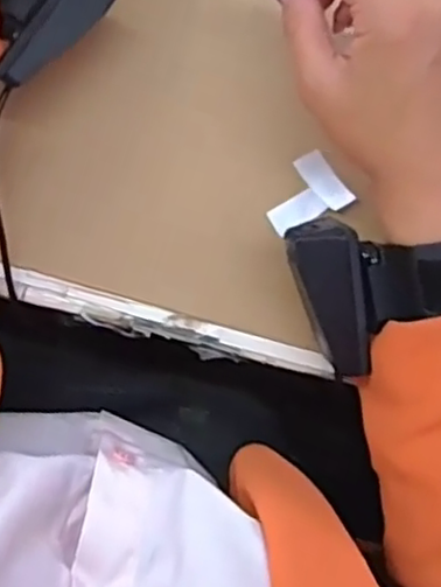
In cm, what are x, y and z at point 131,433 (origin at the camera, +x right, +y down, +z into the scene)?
(-4.9, 7.3, 41.6)

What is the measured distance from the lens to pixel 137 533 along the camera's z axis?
310mm

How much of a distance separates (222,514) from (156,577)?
3.7 cm

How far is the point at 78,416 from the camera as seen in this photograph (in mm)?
413

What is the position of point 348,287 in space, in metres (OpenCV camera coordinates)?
(0.057, -0.004, 0.343)

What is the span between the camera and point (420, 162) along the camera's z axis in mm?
314

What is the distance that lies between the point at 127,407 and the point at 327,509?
0.438 feet

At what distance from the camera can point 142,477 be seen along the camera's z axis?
1.072 feet

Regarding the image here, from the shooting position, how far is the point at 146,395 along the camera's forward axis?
462 mm

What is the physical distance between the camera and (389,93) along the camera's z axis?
1.001 ft

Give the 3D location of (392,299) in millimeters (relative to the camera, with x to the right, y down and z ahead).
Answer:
(76, 1, 339)

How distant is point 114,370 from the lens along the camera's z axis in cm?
47.3

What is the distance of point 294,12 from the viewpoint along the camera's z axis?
322mm

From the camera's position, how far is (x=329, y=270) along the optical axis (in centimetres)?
34.2
